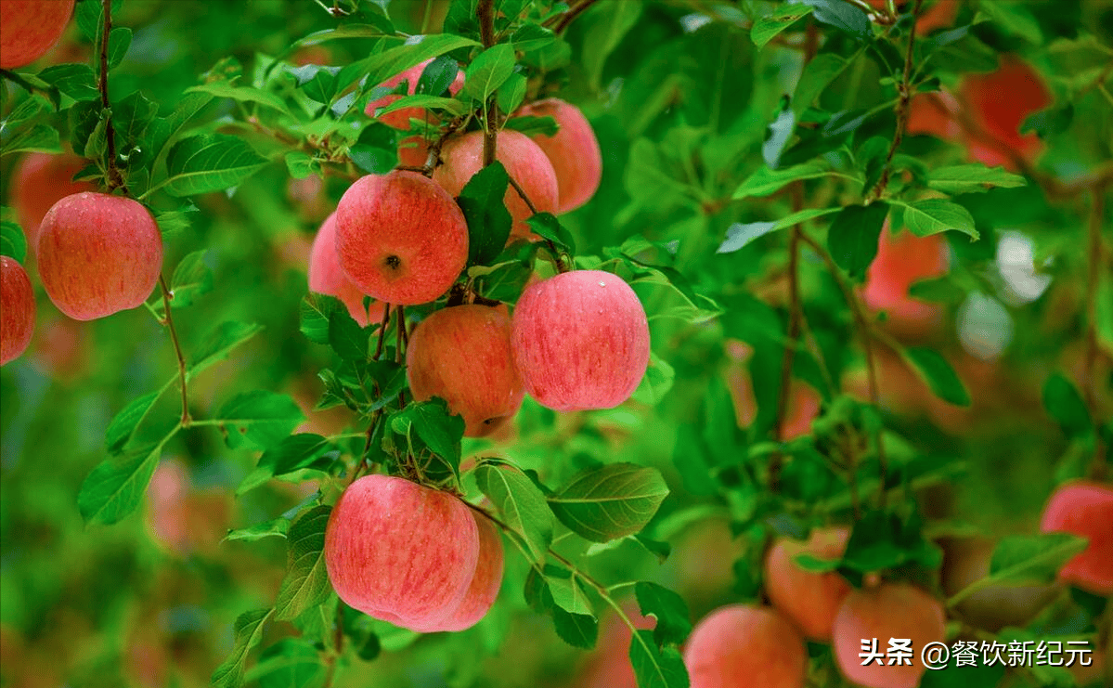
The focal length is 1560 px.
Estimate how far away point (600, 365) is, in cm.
82.0
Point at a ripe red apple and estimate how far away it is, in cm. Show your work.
Pixel: (401, 551)
Edges: (335, 505), (466, 594)
Size in pixels = sqrt((466 - 335)^2 + (594 - 505)^2) = 158 px
Real size: about 8.2 cm
Distance from the camera = focal length * real size / size in pixels = 1560 * 8.2 / 158 = 81.0 cm
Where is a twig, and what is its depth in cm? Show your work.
Pixel: (176, 348)
Edges: (161, 275), (188, 426)
Size in pixels = sqrt((188 - 161)^2 + (426 - 275)^2) = 153 px
Real size: about 8.9 cm
Distance from the camera = focal length * real size / size in pixels = 1560 * 8.9 / 153 = 90.7 cm
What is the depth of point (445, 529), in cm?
81.1
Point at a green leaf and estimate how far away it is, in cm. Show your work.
Pixel: (610, 501)
Edges: (555, 514), (666, 486)
Size in pixels = sqrt((666 - 555)^2 + (514 - 486)^2) = 114 px
Real size: about 6.4 cm
Distance from the camera = focal length * real size / size in pixels = 1560 * 6.4 / 114 = 87.6 cm
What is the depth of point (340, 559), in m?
0.811
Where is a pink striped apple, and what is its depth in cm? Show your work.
Pixel: (580, 341)
Edges: (570, 272), (591, 408)
Size in pixels = sqrt((591 - 570)^2 + (408 - 272)^2) = 138 px
Real size: about 7.3 cm
Distance from the camera = focal length * real size / size in pixels = 1560 * 7.3 / 138 = 82.5 cm
